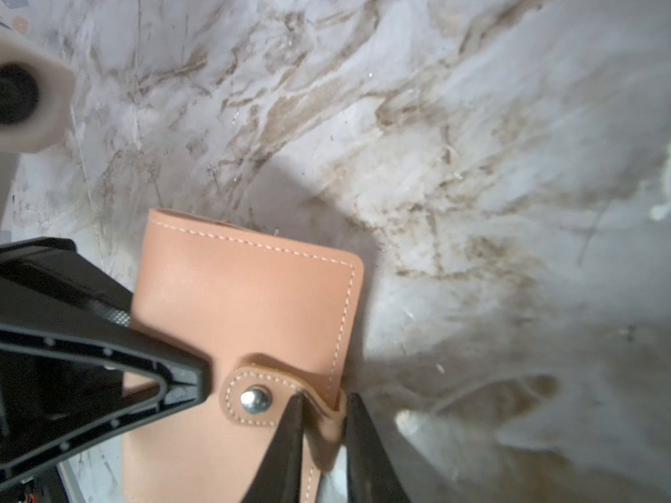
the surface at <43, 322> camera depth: 0.08 meters
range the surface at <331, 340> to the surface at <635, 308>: 0.07 meters
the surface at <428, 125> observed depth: 0.09 meters
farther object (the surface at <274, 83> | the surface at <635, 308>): The surface at <274, 83>
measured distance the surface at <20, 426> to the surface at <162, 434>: 0.04 meters
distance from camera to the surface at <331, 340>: 0.09 meters
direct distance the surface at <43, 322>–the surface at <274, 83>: 0.11 meters
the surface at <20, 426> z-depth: 0.09 meters
